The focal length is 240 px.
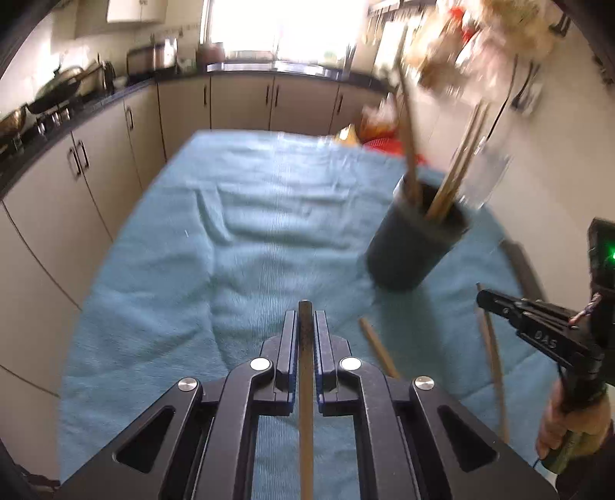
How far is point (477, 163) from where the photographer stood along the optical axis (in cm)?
38.4

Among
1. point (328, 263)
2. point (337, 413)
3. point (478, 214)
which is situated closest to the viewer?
point (337, 413)

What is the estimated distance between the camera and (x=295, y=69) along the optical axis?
1.076 m

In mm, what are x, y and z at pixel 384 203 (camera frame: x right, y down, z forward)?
(125, -84, 356)

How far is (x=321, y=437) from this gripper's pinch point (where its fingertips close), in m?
0.105

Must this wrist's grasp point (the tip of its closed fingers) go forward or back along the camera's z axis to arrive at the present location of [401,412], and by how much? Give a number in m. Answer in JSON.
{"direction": "back", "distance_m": 0.071}

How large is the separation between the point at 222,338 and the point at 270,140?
1.322 feet

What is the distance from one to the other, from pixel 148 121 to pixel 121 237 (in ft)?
4.148

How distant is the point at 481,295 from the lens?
0.187 m

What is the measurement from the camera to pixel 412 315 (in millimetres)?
230

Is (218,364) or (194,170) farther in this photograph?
(194,170)

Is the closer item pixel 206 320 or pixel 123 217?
pixel 206 320

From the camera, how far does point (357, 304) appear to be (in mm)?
228

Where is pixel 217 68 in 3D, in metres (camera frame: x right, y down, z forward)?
(-0.529, -1.126, 1.012)

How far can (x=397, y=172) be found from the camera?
17.57 inches

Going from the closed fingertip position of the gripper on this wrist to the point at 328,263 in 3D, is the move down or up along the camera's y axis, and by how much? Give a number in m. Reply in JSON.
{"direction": "up", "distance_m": 0.027}

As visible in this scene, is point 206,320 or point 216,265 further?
point 216,265

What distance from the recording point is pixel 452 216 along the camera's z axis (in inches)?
8.33

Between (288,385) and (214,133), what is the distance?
0.521 metres

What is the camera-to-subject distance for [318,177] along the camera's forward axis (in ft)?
1.210

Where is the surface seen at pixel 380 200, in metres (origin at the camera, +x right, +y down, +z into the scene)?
(0.119, -0.089, 0.359)

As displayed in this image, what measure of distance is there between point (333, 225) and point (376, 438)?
271mm

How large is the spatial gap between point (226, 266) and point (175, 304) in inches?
2.56

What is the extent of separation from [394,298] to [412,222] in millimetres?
92

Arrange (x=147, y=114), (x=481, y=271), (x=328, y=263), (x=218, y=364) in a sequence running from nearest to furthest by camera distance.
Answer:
(x=218, y=364) → (x=328, y=263) → (x=481, y=271) → (x=147, y=114)

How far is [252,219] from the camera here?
0.920 ft

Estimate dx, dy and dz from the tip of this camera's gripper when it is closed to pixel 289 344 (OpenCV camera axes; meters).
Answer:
(-0.006, 0.001, -0.039)
